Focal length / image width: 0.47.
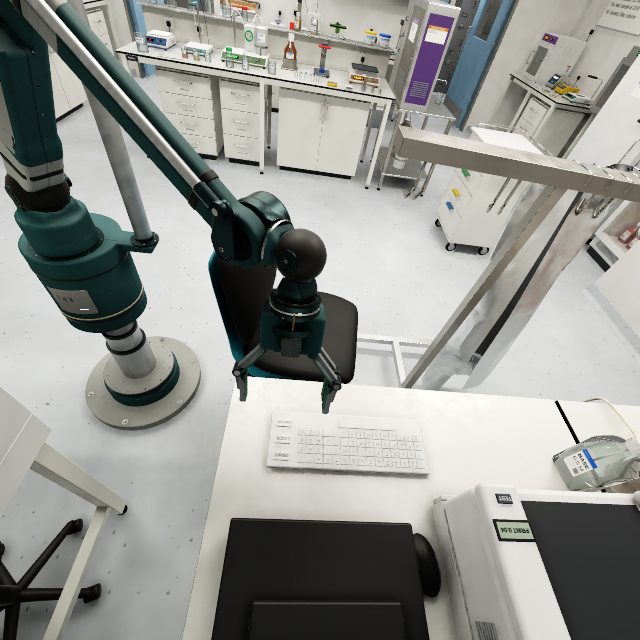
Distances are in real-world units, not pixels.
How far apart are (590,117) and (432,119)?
2494 mm

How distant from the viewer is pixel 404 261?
9.317 ft

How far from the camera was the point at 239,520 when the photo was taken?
0.56 m

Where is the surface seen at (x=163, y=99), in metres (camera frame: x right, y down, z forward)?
(-1.530, -2.156, 3.106)

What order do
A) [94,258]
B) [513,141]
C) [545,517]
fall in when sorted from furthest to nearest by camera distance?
[513,141] → [94,258] → [545,517]

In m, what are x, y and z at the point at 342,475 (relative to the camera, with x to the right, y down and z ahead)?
(0.052, 0.357, 0.730)

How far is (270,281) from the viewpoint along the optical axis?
119.9cm

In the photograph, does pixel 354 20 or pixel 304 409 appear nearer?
pixel 304 409

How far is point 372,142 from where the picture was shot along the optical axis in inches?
183.64

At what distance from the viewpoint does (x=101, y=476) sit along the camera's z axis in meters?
1.44

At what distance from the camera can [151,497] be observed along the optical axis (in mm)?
1410

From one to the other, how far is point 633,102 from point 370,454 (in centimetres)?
413.6

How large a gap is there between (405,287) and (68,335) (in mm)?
2334

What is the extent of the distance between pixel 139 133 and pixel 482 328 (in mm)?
1403

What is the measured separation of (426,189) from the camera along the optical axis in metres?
3.88

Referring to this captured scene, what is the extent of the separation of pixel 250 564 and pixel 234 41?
159.91 inches

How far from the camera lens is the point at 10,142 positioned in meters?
0.71

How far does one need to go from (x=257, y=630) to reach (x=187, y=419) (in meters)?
1.33

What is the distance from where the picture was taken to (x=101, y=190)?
9.505 ft

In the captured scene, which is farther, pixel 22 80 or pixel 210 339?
pixel 210 339

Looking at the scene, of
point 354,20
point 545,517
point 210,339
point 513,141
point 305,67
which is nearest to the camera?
point 545,517

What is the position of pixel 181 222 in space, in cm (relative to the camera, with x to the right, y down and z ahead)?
(-120.0, -84.5, 275.3)
